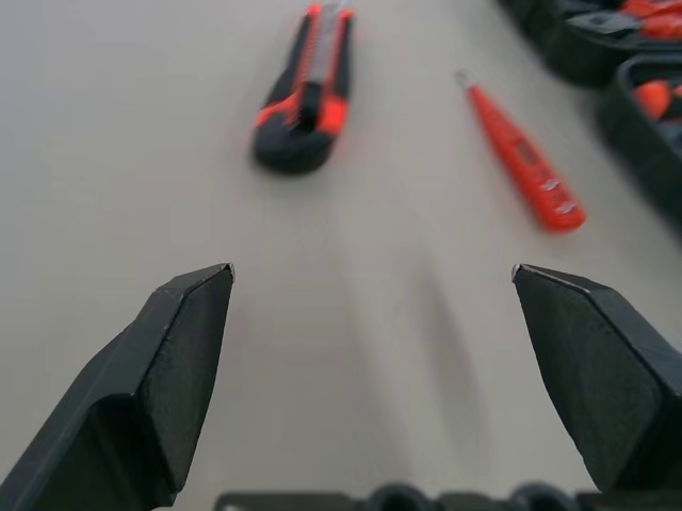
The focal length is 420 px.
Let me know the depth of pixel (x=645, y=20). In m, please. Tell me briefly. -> Measured from the camera, pixel (x=645, y=20) is 0.250 m away.
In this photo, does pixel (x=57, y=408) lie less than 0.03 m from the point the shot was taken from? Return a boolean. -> False
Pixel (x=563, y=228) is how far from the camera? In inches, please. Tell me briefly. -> In camera coordinates, pixel (x=563, y=228) has a depth of 7.0 in.
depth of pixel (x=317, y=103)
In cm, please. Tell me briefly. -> Pixel (x=317, y=103) lies at roughly 18.6 cm from the camera.
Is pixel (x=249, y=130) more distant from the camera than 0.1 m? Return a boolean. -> True
